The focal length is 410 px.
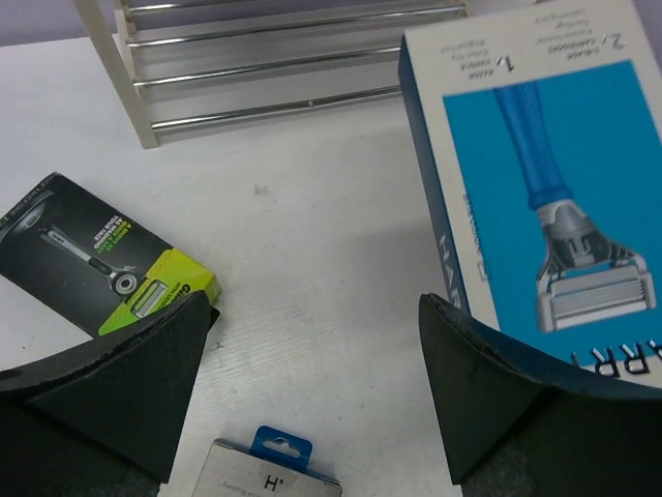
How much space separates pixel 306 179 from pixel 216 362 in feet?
0.715

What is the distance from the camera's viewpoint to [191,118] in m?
0.446

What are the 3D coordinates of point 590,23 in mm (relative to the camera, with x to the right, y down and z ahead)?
(128, -113, 197)

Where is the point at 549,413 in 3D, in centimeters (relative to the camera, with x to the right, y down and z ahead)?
(3.6, 2.6, 6.5)

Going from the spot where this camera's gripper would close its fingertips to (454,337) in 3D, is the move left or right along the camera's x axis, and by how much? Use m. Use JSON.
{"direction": "right", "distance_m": 0.039}

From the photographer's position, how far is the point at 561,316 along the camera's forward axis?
17.4 cm

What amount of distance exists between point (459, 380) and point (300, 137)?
0.417m

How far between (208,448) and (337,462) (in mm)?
115

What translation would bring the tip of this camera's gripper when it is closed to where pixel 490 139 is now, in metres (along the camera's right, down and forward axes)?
(0.081, -0.070, 0.040)

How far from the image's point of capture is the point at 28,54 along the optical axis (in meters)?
0.473

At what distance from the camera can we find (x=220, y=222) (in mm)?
430

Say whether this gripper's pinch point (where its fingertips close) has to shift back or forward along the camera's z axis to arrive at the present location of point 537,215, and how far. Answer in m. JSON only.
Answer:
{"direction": "forward", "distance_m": 0.033}

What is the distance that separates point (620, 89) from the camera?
0.189m

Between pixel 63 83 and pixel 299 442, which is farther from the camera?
pixel 63 83

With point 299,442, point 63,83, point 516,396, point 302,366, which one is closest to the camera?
point 516,396

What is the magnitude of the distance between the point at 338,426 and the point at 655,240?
0.290 meters

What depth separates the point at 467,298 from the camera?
17.8 cm

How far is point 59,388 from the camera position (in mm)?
68

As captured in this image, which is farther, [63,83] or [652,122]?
[63,83]

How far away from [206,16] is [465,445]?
57.4cm

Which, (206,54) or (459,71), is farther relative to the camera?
(206,54)

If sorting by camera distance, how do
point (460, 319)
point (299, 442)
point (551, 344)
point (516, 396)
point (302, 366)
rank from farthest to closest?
1. point (302, 366)
2. point (299, 442)
3. point (551, 344)
4. point (460, 319)
5. point (516, 396)

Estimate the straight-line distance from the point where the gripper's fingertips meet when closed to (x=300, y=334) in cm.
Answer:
25.9

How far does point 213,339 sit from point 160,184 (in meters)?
0.178

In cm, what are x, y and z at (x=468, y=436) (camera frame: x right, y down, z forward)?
(3.5, 4.6, 10.1)

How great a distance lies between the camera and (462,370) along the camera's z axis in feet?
0.346

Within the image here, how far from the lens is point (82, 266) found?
13.45 inches
